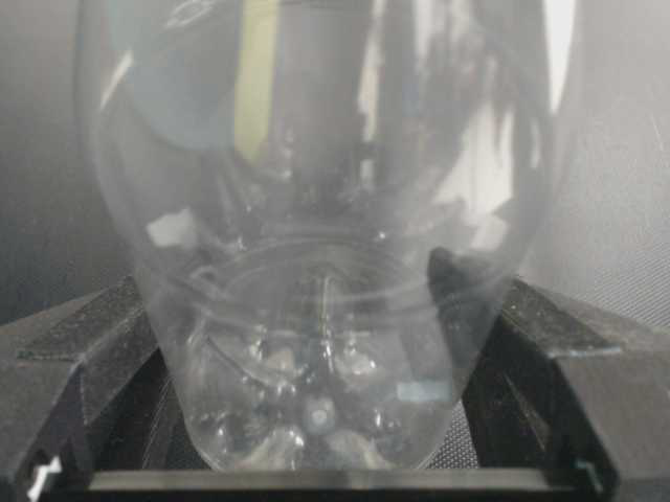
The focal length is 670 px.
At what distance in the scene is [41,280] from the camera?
0.155 metres

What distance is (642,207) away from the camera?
0.181m

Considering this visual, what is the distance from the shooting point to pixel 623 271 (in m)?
0.169

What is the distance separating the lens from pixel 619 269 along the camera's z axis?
0.556 feet

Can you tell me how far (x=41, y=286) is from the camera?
0.154m

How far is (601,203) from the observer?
0.181 m

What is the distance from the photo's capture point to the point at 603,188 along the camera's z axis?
0.184m

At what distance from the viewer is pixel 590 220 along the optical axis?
0.584 ft
